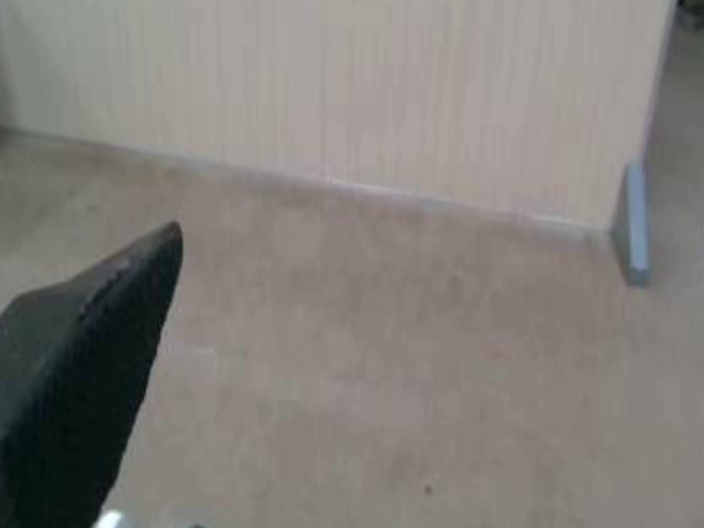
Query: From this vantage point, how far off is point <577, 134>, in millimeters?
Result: About 1039 millimeters from the camera.
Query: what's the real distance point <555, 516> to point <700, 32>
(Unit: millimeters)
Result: I get 2357 millimeters.
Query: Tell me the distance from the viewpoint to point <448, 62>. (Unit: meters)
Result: Roughly 1.034 meters from the viewpoint.
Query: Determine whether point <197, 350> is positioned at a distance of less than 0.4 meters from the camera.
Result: Nope.
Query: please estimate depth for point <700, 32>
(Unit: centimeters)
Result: 239.5 centimeters.
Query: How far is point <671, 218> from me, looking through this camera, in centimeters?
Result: Approximately 114.9 centimeters.
